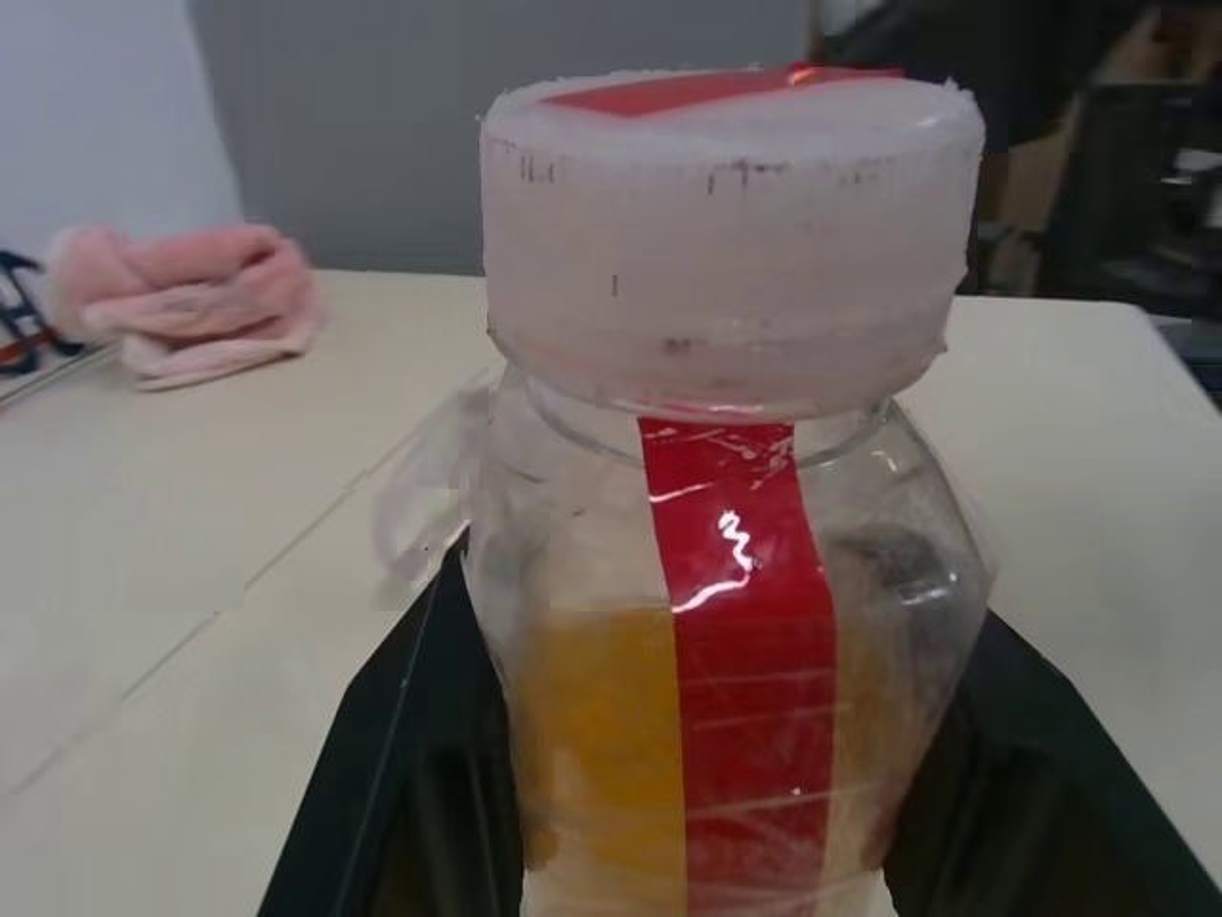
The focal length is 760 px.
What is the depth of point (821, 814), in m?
0.063
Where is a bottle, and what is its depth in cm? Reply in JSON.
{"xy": [690, 650], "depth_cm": 5.6}
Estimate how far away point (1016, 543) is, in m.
0.302
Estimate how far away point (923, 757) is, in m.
0.065
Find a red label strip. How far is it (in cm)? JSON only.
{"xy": [749, 591], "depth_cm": 5.6}
